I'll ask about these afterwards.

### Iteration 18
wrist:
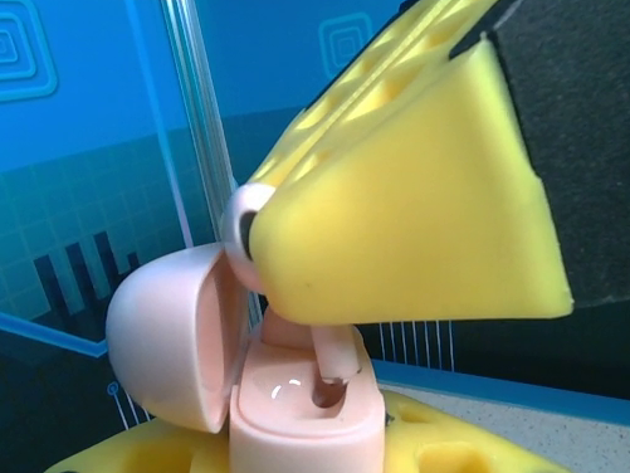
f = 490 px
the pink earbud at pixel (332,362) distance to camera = 6.9 centimeters

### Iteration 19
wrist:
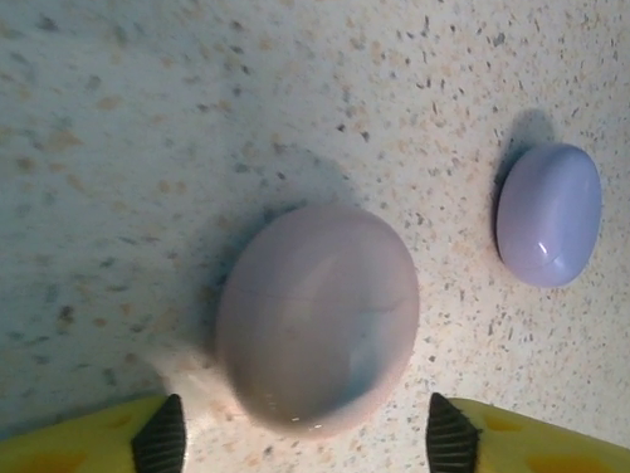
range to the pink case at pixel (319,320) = 9.0 centimeters
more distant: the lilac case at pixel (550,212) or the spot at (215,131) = the lilac case at pixel (550,212)
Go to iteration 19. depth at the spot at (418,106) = 13.4 centimeters
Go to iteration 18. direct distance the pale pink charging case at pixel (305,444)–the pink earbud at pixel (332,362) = 1.3 centimeters
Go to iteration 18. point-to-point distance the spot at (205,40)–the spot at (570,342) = 67.0 centimeters
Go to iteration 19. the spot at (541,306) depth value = 20.0 centimeters
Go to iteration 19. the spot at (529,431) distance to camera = 7.7 centimeters
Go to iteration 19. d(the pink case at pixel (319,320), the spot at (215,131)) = 4.1 centimeters
